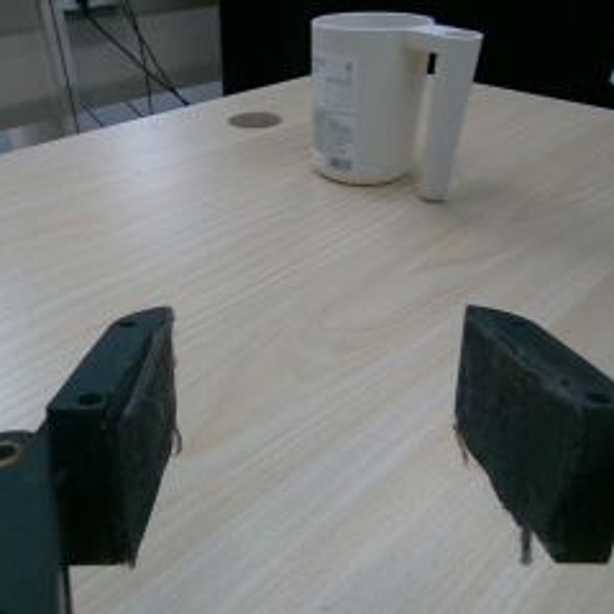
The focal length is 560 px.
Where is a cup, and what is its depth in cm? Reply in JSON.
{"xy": [374, 47], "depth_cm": 32.1}
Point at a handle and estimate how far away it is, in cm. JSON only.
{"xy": [443, 42], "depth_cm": 29.9}
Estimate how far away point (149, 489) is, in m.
0.085
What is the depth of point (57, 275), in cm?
29.1
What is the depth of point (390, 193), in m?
0.369
